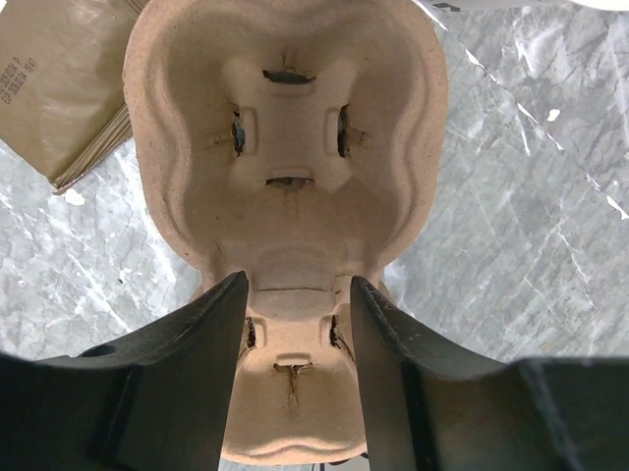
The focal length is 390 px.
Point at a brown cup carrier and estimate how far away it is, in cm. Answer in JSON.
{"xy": [289, 118], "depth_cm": 16.8}
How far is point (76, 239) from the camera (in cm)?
21.1
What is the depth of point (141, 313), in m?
0.232
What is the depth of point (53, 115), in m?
0.161
